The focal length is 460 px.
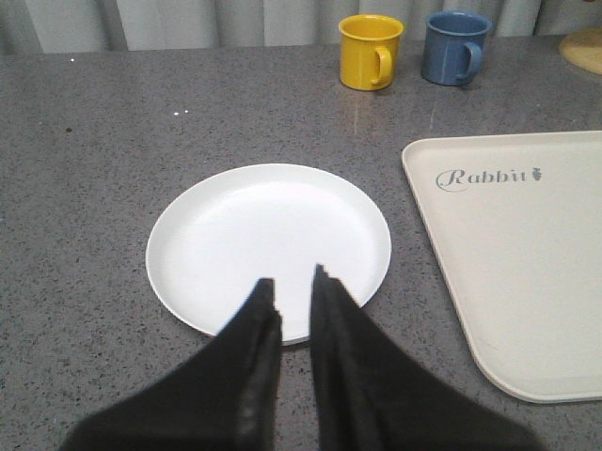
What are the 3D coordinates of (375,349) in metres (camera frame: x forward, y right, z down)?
(0.083, 0.013, 0.026)

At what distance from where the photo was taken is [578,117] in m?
0.515

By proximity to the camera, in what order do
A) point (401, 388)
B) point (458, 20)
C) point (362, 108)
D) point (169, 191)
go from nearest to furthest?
point (401, 388), point (169, 191), point (362, 108), point (458, 20)

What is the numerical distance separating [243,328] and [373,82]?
50.9 centimetres

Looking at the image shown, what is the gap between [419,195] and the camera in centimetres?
41.7

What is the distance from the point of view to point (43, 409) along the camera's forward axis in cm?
27.9

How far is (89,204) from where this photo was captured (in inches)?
16.59

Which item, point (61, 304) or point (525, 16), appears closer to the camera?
point (61, 304)

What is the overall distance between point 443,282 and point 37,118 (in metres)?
0.481

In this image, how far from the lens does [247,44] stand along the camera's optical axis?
694mm

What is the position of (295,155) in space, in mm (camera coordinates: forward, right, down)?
(475, -6, -51)

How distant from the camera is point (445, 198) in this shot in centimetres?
41.2

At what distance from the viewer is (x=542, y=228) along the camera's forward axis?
1.232 ft

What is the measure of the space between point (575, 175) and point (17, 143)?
56.4 centimetres

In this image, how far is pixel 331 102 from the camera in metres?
0.554

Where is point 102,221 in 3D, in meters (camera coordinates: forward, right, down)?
(0.404, -0.173, 0.014)

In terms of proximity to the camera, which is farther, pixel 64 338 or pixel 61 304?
pixel 61 304

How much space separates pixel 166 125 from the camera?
523mm

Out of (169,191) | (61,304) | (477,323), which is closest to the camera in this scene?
(477,323)

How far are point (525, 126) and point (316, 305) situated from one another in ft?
1.535

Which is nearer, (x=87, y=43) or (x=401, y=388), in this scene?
(x=401, y=388)

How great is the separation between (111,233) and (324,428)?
1.121 ft

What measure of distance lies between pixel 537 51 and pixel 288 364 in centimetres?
58.6
